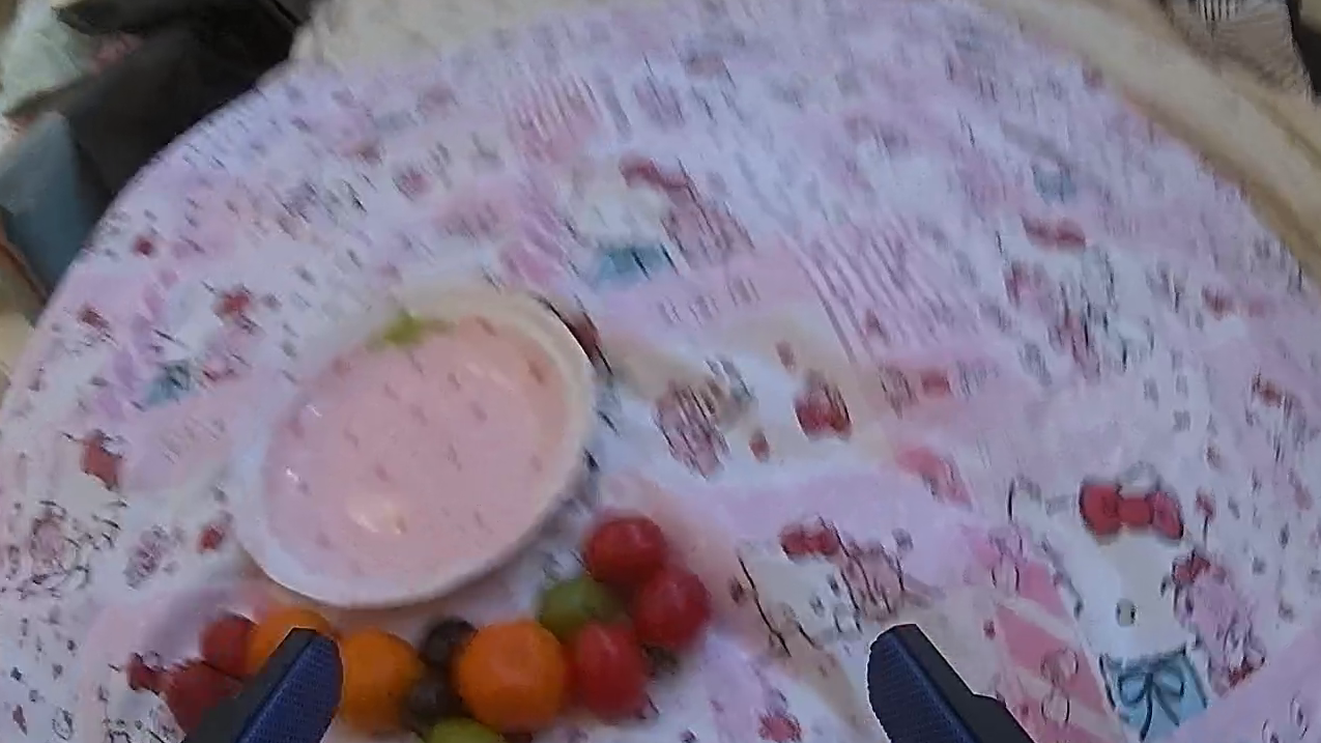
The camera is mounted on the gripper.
Estimate the cherry tomato seen at (623, 554)'s real width, not how big it looks in the image. I'd say 3.4 centimetres.
Which sits closer to the camera, the pink strawberry-patterned plate or the cherry tomato seen at (623, 554), in this frame? Pretty sure it's the cherry tomato.
How wide is the round red fruit seen at (606, 657), for grasping purposes? Somewhere near 2.8 centimetres.
